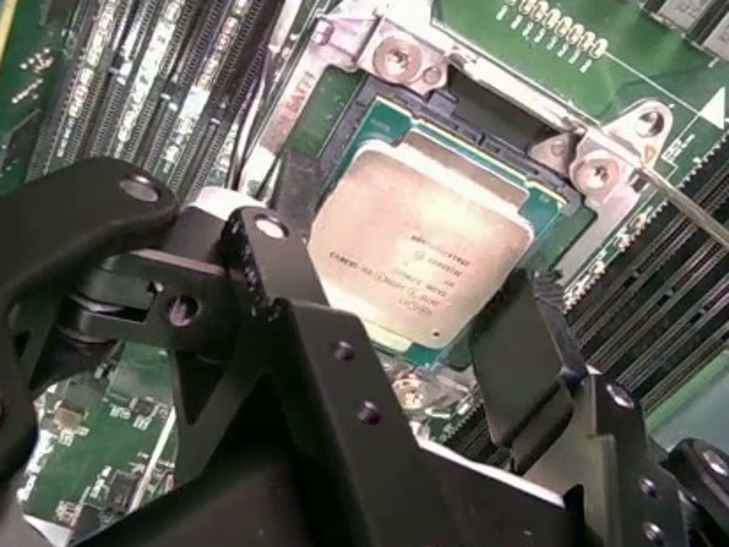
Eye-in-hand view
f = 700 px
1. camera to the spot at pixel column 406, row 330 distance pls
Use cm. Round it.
16 cm
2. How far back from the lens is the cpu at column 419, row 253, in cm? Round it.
15 cm
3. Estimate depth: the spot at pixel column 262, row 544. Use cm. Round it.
7 cm
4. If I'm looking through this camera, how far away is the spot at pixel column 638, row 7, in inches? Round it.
5 in
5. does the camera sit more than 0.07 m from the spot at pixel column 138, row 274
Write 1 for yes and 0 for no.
1
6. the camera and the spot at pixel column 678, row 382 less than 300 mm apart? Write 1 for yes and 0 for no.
1
